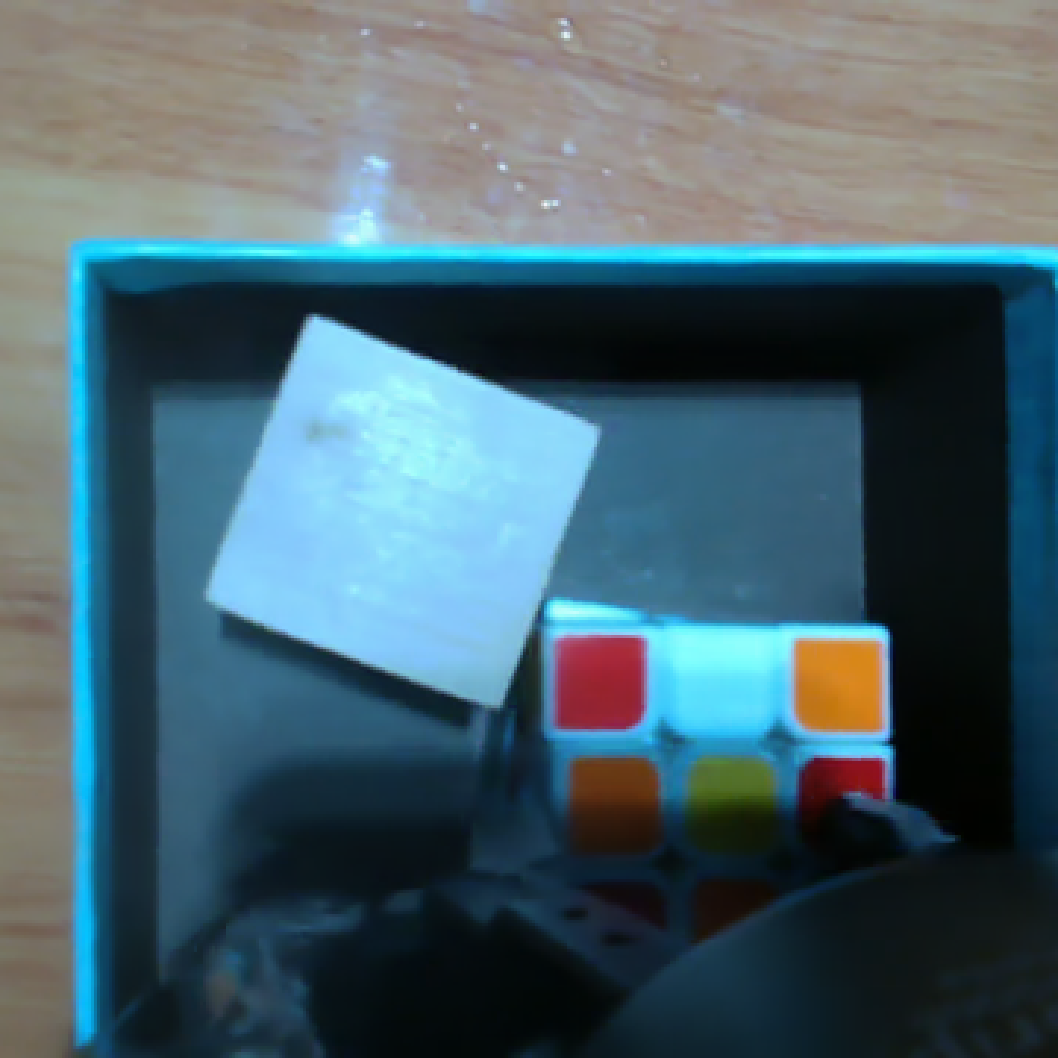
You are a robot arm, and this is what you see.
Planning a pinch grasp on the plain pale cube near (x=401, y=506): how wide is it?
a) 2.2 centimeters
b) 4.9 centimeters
b
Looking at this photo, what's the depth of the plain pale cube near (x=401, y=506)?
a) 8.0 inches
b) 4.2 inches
a
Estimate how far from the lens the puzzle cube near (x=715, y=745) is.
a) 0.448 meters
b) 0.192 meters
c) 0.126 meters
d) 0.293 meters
b
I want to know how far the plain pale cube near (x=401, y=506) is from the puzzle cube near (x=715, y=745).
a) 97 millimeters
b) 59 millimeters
b
